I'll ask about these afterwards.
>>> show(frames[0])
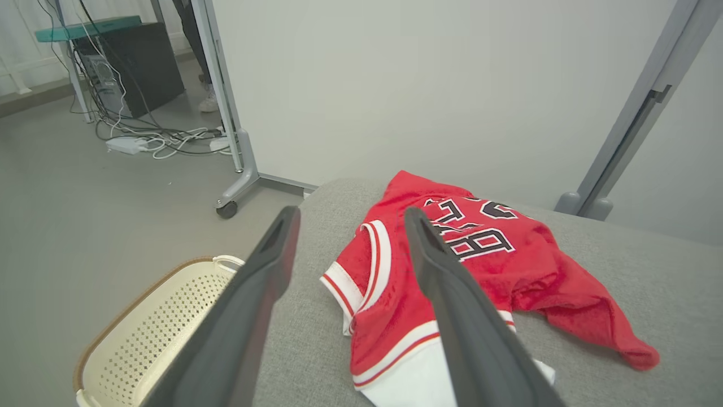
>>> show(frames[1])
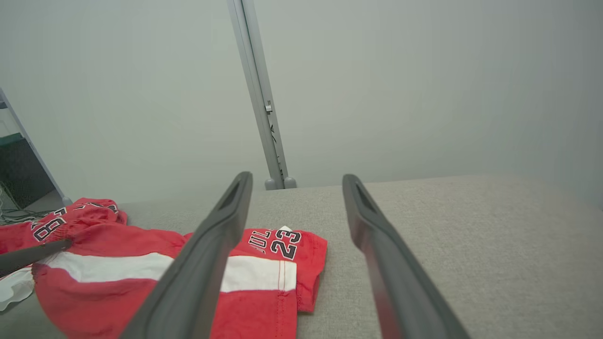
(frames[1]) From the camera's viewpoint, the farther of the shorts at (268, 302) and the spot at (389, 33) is the spot at (389, 33).
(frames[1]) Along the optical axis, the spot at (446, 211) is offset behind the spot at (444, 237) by 4.8 cm.
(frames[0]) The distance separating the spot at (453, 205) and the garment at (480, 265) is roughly 7.8 cm.
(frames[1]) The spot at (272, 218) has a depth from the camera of 37.3 cm.
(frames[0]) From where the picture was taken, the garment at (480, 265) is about 27.8 cm away.
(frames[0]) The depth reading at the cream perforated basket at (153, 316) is 55.3 cm.
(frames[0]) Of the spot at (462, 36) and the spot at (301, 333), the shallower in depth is the spot at (301, 333).
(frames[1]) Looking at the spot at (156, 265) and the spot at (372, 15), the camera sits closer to the spot at (156, 265).
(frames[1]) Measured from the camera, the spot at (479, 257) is 24.7 cm away.
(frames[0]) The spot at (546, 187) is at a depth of 67.3 cm.
